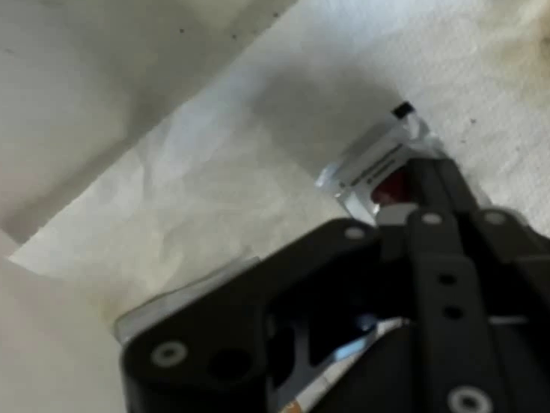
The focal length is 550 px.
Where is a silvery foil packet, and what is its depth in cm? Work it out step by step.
Position in the image: (364, 178)
Endpoints: (343, 205), (431, 129)
Size in the image = √((431 − 343)² + (205 − 129)²) = 116 px
True size ≈ 3.6 cm
Distance = focal length × true size / size in the image = 550 × 3.6 / 116 = 17.1 cm
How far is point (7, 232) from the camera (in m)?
0.210
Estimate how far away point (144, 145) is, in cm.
18.1
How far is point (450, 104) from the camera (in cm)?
16.2
